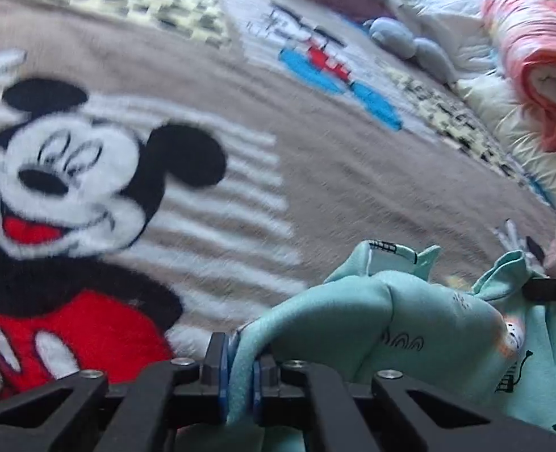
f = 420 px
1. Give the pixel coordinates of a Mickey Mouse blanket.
column 100, row 67
